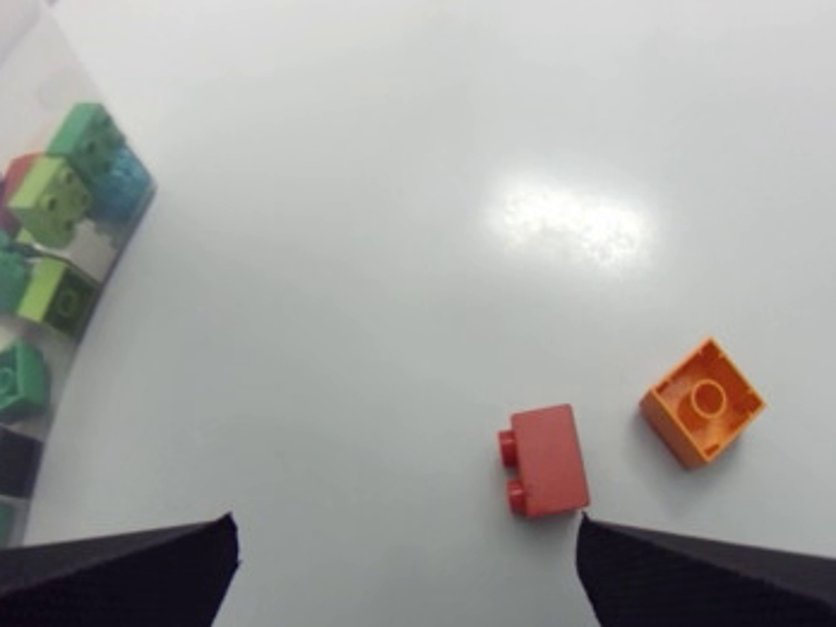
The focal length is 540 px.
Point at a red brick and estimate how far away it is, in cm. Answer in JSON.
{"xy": [546, 462], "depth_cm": 15.6}
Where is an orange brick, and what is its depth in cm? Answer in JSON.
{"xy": [702, 402], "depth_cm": 16.8}
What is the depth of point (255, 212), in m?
0.242
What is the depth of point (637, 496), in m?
0.177
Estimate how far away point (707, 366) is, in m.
0.169
